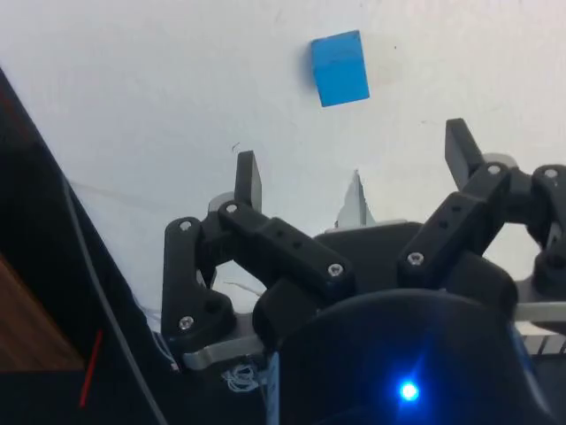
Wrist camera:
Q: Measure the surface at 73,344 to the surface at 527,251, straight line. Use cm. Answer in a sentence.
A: The distance from the surface at 73,344 to the surface at 527,251 is 88 cm.
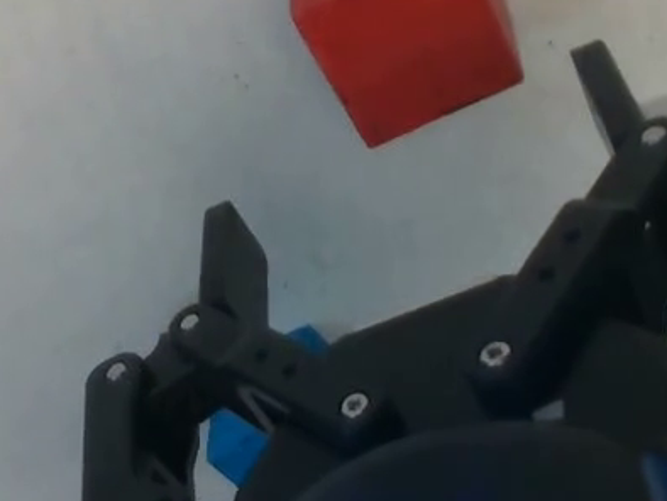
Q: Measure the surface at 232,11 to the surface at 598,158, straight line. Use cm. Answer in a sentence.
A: The distance from the surface at 232,11 to the surface at 598,158 is 14 cm.
